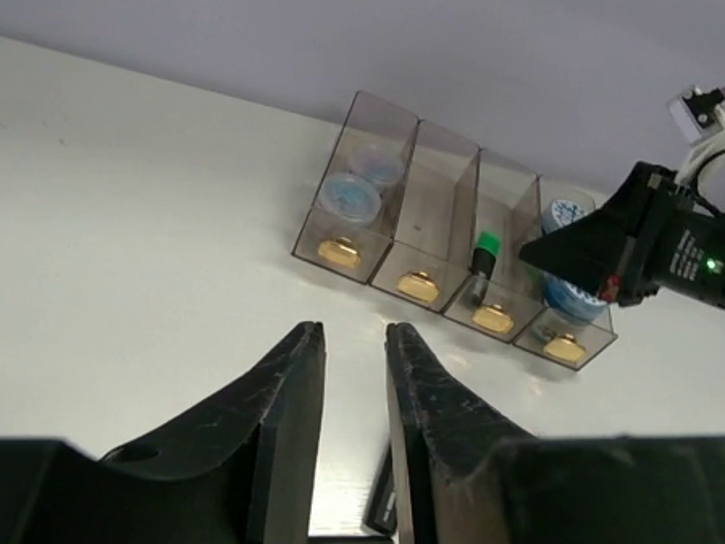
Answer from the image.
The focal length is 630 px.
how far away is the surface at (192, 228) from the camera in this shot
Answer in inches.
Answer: 23 inches
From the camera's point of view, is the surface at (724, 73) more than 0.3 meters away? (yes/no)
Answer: Yes
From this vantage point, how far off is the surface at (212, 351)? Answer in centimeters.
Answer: 50 centimeters
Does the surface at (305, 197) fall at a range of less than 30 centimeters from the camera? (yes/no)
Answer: No
